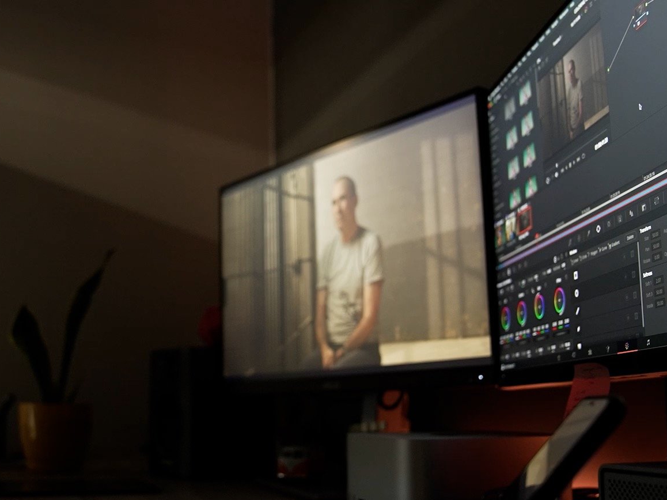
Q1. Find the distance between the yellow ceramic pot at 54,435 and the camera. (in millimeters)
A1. 1446 millimeters

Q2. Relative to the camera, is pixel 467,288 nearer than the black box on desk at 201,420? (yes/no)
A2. yes

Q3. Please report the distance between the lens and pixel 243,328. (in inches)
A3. 55 inches

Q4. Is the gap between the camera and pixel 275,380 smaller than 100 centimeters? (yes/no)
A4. no

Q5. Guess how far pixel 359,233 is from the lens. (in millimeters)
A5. 1184 millimeters

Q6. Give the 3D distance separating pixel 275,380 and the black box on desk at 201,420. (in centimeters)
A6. 17 centimeters

